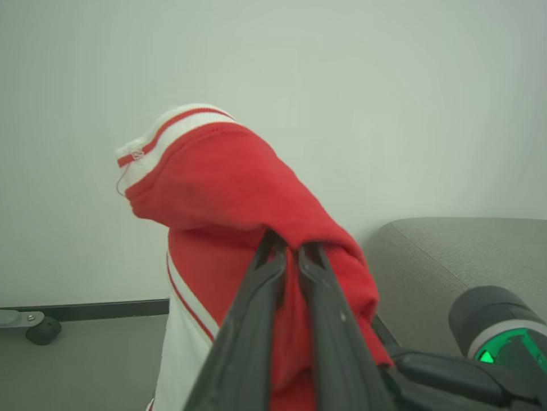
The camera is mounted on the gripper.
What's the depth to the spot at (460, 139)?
approx. 72.8 centimetres
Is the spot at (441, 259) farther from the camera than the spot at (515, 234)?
no
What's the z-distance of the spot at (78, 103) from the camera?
approx. 51.3 centimetres
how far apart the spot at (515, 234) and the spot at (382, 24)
approx. 60.6 centimetres
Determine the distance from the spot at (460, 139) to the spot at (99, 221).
approx. 93.2 centimetres
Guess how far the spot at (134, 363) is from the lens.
approx. 60.2 centimetres
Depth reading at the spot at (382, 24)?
approx. 56.2 centimetres
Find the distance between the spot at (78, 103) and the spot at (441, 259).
approx. 78.2 centimetres
